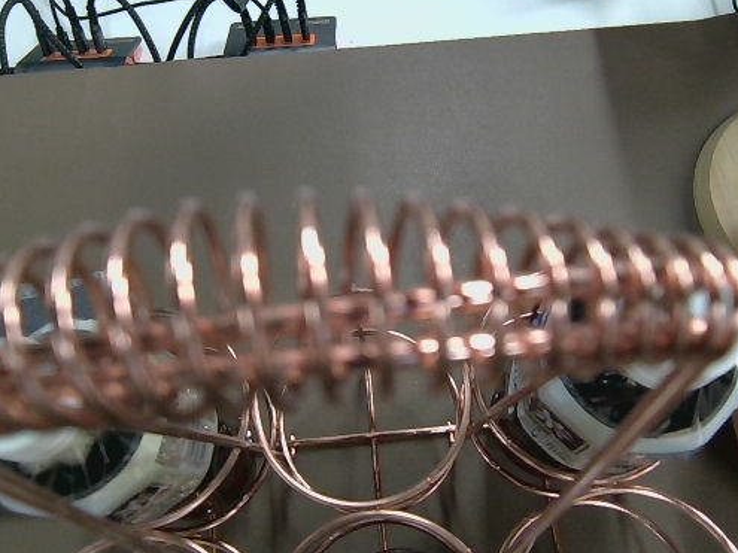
Point (76, 190) sits 44 centimeters from the camera.
Point (506, 427) sits 30 centimeters from the camera.
Point (349, 506) sits 27 centimeters from the camera.
Point (115, 468) sits 20 centimeters from the camera.
Point (707, 497) sits 36 centimeters from the camera.
Point (656, 352) sits 9 centimeters from the camera.
The photo places point (689, 343) at a depth of 9 centimeters.
